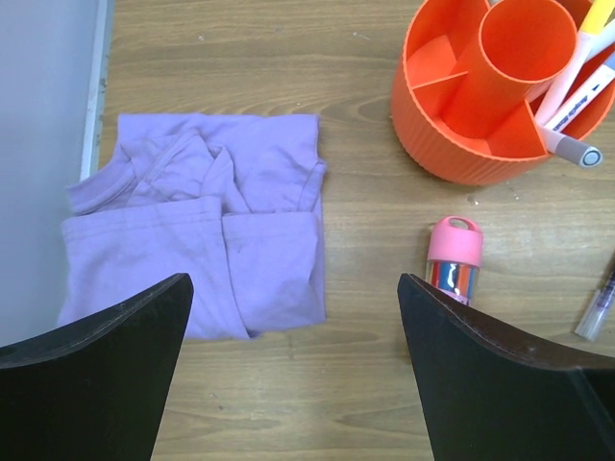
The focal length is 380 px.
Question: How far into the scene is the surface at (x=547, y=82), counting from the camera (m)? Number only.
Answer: 0.236

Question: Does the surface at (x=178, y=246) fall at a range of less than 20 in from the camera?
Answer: yep

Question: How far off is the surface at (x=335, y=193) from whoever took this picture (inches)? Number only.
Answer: 13.9

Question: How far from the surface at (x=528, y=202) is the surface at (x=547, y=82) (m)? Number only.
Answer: 0.136

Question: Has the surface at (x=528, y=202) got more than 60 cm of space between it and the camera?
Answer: nope

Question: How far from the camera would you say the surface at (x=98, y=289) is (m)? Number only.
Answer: 0.326

